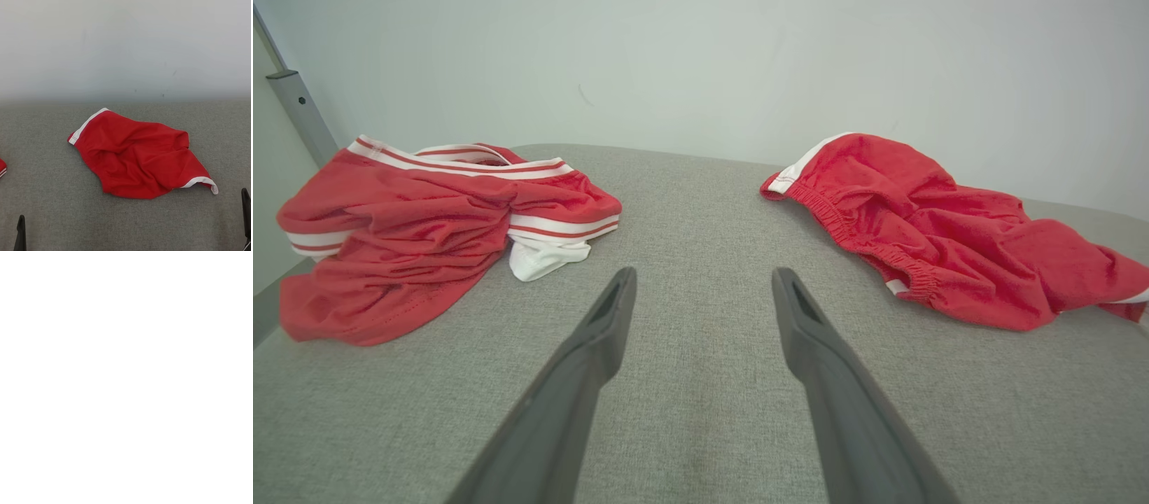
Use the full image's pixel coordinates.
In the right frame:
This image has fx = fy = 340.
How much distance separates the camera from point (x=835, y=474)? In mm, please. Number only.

62

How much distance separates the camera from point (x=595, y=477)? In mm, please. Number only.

161

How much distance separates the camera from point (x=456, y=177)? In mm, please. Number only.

235

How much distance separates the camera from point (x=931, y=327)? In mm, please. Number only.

235

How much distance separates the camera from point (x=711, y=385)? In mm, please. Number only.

194

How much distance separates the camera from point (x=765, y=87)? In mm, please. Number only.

542

